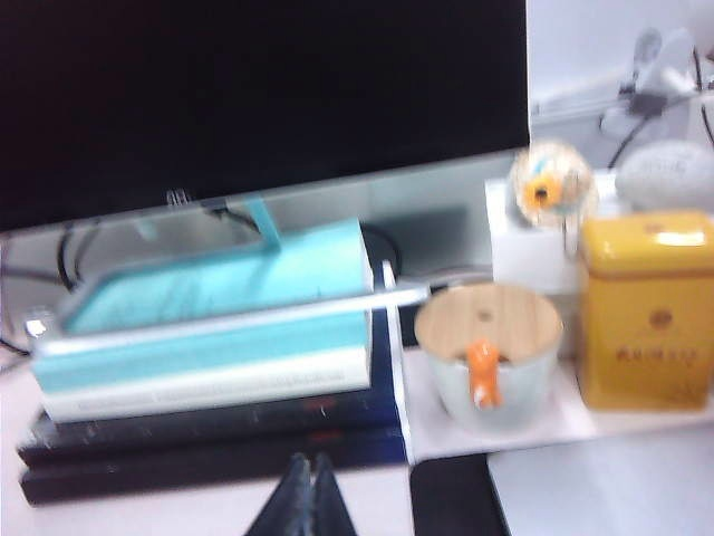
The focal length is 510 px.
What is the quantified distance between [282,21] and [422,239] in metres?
0.324

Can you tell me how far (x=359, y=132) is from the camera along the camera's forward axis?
374 millimetres

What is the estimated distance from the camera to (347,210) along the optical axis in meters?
0.590

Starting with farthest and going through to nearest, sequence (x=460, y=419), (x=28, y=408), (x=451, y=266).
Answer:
(x=451, y=266), (x=28, y=408), (x=460, y=419)

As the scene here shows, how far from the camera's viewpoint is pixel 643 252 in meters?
0.321

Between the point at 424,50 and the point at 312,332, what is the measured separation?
214 mm

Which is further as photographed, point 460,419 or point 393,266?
point 393,266

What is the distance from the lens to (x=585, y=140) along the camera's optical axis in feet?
1.861

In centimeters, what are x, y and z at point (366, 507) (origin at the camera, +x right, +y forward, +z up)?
(0.2, 34.3, -16.2)

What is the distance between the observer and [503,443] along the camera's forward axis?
14.65 inches

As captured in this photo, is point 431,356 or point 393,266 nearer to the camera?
point 431,356

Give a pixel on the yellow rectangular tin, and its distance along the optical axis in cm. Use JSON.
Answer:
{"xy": [649, 309], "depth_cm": 33.6}

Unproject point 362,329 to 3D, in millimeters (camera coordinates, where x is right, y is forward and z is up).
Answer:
(-1, 378, -47)

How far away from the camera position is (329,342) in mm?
380

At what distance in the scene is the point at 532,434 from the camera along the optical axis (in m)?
0.375

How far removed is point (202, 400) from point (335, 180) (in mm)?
196

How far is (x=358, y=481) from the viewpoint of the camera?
0.362 meters

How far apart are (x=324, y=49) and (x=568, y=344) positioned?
0.305 m
